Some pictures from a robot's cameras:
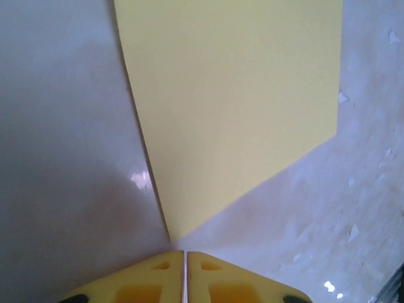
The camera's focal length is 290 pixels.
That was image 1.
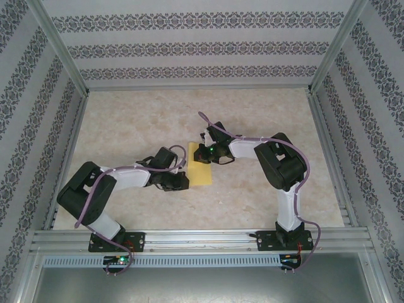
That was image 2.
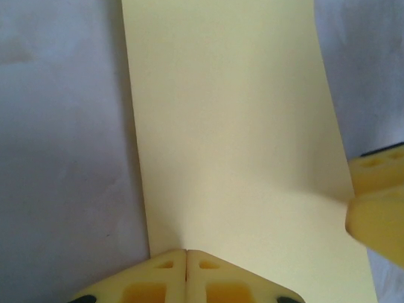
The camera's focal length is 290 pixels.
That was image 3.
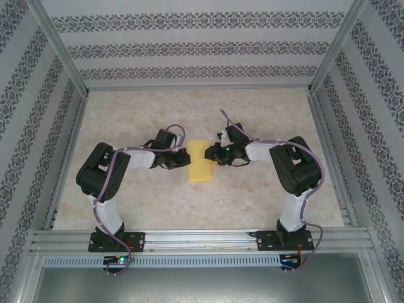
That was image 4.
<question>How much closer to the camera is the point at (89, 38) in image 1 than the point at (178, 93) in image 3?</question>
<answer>1.0 inches</answer>
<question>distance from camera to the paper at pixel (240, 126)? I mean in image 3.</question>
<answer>4.3 inches</answer>
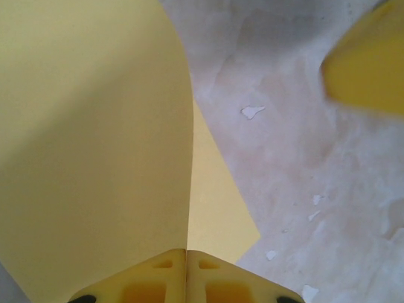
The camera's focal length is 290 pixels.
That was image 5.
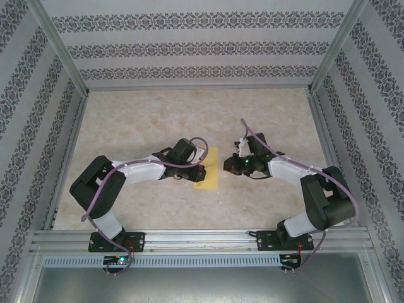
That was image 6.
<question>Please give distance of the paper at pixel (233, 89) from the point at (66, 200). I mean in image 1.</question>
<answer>2.3 inches</answer>
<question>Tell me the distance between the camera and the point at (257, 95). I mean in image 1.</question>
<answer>4.0 inches</answer>
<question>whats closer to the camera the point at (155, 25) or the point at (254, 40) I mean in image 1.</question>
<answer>The point at (155, 25)</answer>
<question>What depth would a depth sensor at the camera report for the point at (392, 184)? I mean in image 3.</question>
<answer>5.3 inches</answer>
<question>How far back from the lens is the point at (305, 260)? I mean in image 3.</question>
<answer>5.7 inches</answer>
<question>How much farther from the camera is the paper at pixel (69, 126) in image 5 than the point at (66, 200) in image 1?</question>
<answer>1.6 inches</answer>
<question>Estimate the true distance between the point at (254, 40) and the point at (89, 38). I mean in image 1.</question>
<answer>2.1 inches</answer>
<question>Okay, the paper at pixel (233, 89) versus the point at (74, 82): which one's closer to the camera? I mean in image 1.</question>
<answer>The point at (74, 82)</answer>
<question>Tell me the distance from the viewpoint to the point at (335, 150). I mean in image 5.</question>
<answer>7.7 inches</answer>
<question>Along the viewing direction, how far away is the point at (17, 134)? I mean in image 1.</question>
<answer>2.3 inches</answer>
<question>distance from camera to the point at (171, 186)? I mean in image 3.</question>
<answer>3.5 inches</answer>
